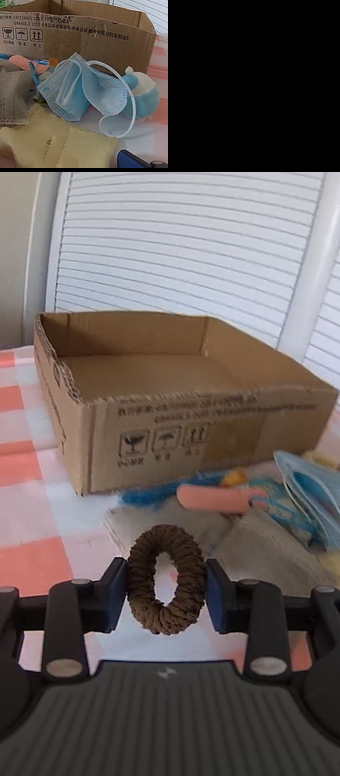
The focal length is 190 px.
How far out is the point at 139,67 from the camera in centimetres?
25.5

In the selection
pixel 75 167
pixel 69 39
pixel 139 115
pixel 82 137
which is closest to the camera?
pixel 75 167

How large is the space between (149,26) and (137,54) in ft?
0.267

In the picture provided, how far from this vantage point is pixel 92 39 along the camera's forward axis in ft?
0.825

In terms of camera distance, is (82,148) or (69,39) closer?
(82,148)

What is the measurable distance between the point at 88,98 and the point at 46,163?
72 mm

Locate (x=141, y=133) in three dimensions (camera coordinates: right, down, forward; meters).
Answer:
(0.059, 0.048, 0.181)

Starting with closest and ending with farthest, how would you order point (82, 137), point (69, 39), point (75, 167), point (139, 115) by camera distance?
point (75, 167)
point (82, 137)
point (139, 115)
point (69, 39)

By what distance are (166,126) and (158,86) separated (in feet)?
0.285

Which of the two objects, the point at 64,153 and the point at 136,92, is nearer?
the point at 64,153

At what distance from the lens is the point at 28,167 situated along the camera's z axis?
0.125 meters

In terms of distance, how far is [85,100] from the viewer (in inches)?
7.68

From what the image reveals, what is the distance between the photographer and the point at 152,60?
349 millimetres

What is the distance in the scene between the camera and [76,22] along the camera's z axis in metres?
0.243

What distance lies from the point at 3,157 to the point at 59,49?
17.5 cm

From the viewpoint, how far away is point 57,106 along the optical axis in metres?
0.180

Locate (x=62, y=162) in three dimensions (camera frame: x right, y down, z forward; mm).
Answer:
(-15, 60, 136)

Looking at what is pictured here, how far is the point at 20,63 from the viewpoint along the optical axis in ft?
0.801

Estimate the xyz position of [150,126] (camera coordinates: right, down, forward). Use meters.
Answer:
(0.072, 0.044, 0.191)

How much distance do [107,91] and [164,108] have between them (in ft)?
0.302

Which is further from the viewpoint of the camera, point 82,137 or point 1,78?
point 1,78

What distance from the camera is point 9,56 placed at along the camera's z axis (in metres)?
0.265

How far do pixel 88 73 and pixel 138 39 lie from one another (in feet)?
0.310
